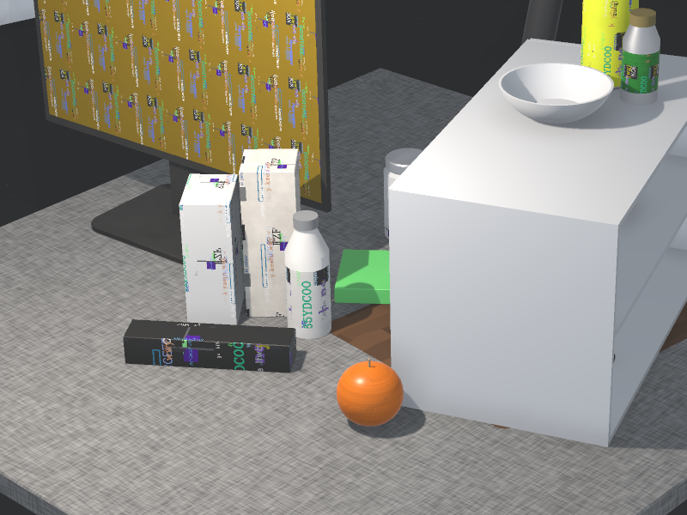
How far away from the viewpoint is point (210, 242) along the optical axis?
88.96 inches

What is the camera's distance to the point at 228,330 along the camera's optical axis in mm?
2229

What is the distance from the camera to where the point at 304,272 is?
2.24 meters

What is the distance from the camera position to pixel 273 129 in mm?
2376

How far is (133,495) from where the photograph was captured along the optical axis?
199.3cm

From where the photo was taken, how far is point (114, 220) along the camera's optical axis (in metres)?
2.57

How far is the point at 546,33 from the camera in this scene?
2477 millimetres

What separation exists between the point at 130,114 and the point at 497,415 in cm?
74.0

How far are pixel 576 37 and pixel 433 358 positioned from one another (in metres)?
3.50

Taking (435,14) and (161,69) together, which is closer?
(161,69)

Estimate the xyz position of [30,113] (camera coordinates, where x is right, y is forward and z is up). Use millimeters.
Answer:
(-839, 5047, 386)

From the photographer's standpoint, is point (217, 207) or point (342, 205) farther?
point (342, 205)

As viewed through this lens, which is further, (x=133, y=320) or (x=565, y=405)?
(x=133, y=320)

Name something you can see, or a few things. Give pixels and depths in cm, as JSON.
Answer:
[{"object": "bowl", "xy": [556, 91], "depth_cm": 223.0}]

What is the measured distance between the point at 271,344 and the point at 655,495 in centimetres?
49.2

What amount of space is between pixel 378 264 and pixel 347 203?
0.23 m

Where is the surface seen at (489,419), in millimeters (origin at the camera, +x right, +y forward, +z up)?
(162, 2099, -181)

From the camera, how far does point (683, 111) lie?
2.19m
